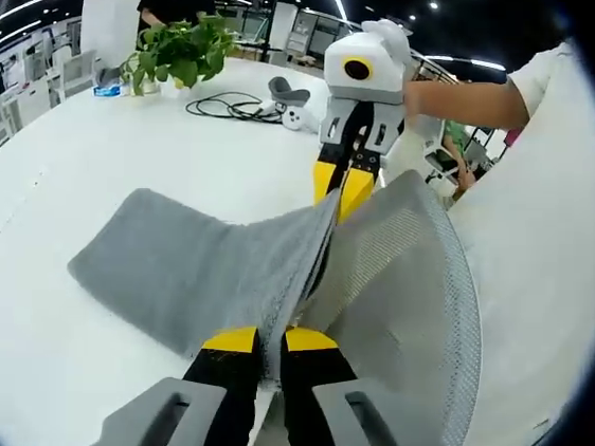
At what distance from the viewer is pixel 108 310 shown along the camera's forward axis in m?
0.181

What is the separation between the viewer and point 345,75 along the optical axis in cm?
18.8

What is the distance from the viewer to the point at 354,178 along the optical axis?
0.191m

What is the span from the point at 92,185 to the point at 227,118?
1.302 ft

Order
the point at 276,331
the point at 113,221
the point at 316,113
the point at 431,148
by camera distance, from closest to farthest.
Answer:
the point at 276,331
the point at 113,221
the point at 316,113
the point at 431,148

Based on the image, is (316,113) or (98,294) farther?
(316,113)

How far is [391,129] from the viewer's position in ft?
0.628

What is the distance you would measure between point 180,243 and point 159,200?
9.7 centimetres

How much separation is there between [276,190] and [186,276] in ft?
0.737

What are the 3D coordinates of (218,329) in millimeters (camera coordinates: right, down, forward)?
(-85, 117, 217)

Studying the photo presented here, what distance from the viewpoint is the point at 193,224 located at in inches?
11.92

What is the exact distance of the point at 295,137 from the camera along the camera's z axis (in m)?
0.578

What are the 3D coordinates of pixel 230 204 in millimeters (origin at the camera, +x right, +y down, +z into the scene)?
(-108, -30, 351)

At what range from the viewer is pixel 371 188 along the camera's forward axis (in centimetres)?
18.9

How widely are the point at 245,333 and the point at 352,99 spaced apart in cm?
24.2

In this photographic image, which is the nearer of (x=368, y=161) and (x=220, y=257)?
(x=368, y=161)

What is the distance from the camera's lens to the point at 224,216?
0.333 meters
